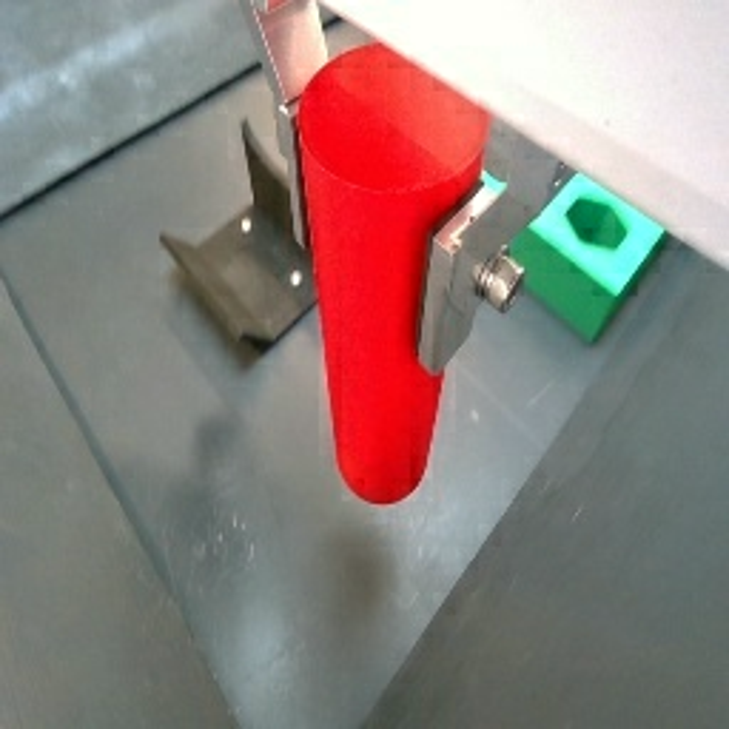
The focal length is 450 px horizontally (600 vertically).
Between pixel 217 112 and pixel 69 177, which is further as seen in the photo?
pixel 217 112

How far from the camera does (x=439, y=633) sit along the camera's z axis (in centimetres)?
26.8

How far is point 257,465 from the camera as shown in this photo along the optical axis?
1.103 feet

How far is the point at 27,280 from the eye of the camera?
16.60 inches

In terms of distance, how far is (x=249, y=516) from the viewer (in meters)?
0.32

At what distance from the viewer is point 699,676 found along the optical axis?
17.5 cm

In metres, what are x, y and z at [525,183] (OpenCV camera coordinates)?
(0.037, -0.029, 0.096)

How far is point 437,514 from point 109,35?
20.69 inches

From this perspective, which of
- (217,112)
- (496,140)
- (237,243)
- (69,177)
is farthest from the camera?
(217,112)

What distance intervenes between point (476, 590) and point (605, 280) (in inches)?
8.32

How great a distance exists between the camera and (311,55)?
134mm

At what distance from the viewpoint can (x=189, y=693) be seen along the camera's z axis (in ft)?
0.82

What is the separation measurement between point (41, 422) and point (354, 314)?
29.6 centimetres

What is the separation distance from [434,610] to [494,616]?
4.9 centimetres

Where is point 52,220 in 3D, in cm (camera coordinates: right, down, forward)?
(-31.6, -11.2, 45.9)

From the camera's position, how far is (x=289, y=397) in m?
0.36

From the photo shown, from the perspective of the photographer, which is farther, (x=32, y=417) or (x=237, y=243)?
(x=237, y=243)

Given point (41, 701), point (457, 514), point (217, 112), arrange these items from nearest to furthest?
point (41, 701)
point (457, 514)
point (217, 112)

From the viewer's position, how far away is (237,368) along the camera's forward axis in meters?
0.38

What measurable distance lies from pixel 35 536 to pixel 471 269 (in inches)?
11.20

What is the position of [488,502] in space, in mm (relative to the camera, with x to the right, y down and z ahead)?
(96, 76, 323)

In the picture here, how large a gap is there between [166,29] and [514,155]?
569 mm

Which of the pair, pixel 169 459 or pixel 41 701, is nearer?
pixel 41 701
